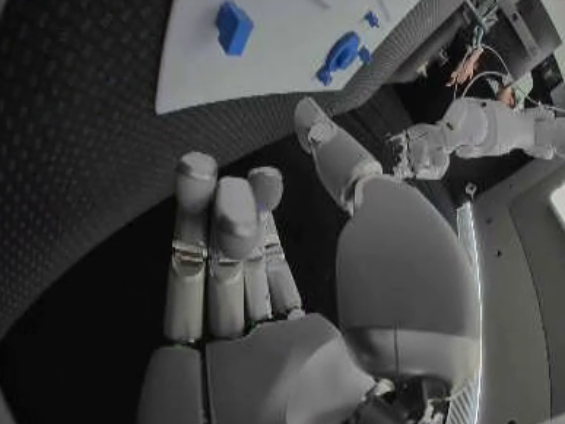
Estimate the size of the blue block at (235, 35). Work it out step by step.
True span ≈ 2.7 cm
Edges: (235, 5), (235, 54)
Span in pixels = 54 - 5 = 49 px
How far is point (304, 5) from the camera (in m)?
0.146
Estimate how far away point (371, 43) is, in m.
0.317
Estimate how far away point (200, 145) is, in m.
0.217
